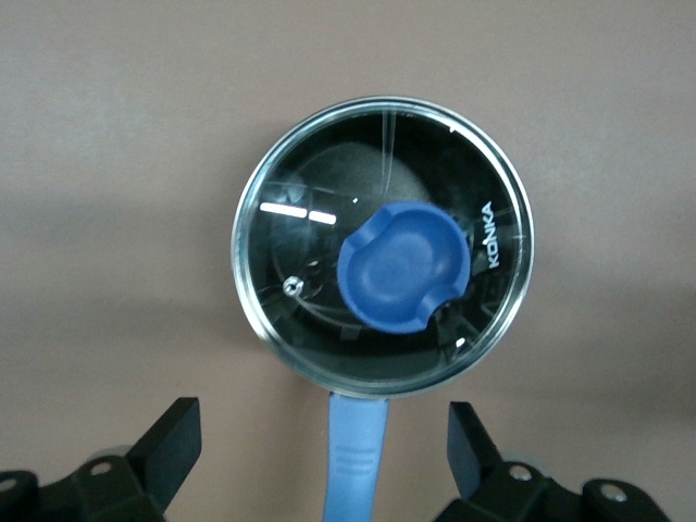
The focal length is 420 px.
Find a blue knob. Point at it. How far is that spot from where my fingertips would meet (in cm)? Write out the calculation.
Where the fingertips would meet: at (324, 425), depth ≈ 16.4 cm
Blue knob: at (402, 269), depth ≈ 19.2 cm
Ahead = object depth - fingertip depth = 19.2 - 16.4 = 2.8 cm
Right of the fingertips ≈ 3.4 cm
Down from the fingertips ≈ -6.1 cm
Distance = sqrt(ahead^2 + right^2 + down^2) = sqrt(2.8^2 + 3.4^2 + (-6.1)^2) = 7.5 cm
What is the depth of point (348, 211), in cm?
28.4
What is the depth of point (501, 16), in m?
0.302
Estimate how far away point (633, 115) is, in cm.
32.0
